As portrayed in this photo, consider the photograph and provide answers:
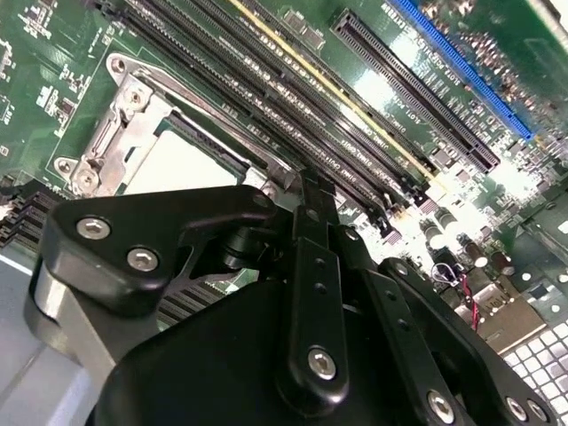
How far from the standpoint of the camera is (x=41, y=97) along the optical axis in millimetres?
147

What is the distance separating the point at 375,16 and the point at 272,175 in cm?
7.5

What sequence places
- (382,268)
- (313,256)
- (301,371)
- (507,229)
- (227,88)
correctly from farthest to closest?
(507,229)
(227,88)
(382,268)
(313,256)
(301,371)

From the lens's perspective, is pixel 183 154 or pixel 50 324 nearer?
pixel 50 324

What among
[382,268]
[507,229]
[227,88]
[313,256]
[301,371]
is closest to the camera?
[301,371]

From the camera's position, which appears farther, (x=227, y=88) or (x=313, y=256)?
(x=227, y=88)

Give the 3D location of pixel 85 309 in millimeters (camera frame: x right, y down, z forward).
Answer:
(-38, 19, 67)

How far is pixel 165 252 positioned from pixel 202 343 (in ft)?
0.073

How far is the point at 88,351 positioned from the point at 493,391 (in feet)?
0.285

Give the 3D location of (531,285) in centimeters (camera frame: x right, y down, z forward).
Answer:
(12.0, 3.6, 16.8)

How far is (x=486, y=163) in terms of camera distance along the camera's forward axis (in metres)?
0.148

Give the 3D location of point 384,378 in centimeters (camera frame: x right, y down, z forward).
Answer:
(2.1, 3.5, 7.3)

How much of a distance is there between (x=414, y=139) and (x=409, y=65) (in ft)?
0.102

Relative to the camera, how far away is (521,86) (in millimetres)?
105

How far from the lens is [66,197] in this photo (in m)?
0.170

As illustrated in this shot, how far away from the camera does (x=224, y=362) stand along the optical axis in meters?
0.063

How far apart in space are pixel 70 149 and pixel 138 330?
4.85 inches

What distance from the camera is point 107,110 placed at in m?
0.145

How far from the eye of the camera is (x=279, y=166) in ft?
0.518

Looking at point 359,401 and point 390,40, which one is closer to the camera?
point 359,401

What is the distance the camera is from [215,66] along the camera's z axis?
13.7cm

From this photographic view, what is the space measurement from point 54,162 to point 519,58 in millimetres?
182

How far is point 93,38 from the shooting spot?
0.447ft
